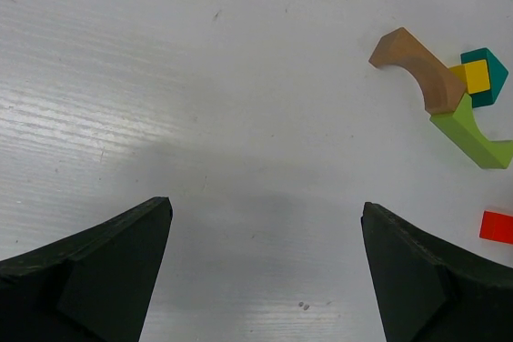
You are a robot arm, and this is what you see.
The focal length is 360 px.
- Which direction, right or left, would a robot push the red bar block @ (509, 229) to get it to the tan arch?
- Left.
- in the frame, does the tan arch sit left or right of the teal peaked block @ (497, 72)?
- Left.
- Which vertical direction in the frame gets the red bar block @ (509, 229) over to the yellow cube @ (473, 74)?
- Up.
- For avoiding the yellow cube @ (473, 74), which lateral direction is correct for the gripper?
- Left.
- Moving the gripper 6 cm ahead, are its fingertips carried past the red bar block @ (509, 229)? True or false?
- False.
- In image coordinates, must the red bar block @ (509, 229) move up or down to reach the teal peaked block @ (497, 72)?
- Up.
